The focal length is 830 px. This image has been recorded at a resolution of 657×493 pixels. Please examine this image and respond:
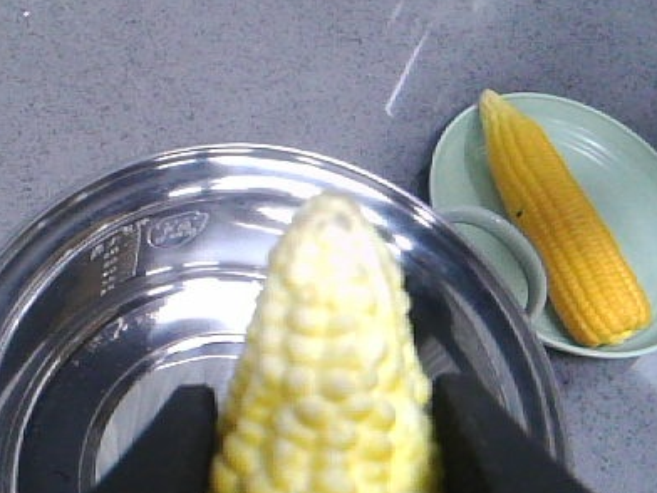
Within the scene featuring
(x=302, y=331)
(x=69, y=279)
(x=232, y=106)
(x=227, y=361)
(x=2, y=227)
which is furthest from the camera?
(x=232, y=106)

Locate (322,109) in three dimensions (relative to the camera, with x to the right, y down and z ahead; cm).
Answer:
(-0.4, -9.2, 55.3)

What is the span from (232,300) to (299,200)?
0.068m

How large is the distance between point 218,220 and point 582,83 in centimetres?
38.5

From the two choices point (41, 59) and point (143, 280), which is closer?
point (143, 280)

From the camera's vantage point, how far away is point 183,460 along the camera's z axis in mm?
92

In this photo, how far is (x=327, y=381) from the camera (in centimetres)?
9.8

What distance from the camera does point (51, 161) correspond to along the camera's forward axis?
0.485 metres

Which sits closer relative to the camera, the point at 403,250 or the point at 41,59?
the point at 403,250

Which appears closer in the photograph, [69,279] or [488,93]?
[69,279]

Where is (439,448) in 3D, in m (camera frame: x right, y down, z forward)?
(0.014, 0.025, 0.103)

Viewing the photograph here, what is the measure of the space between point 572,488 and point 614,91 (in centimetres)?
60.4

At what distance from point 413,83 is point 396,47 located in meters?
0.034

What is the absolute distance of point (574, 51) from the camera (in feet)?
2.133

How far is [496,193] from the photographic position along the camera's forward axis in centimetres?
53.8

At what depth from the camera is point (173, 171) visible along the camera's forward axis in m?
0.341

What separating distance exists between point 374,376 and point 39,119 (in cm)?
44.3

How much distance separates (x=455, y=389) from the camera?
0.354ft

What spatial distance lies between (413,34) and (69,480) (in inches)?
15.71

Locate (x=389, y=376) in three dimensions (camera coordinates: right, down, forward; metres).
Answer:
(0.007, 0.016, 0.103)

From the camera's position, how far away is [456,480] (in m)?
0.095

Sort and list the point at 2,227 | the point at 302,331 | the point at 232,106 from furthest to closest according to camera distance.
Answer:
the point at 232,106 > the point at 2,227 > the point at 302,331

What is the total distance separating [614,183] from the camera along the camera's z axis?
1.870 feet
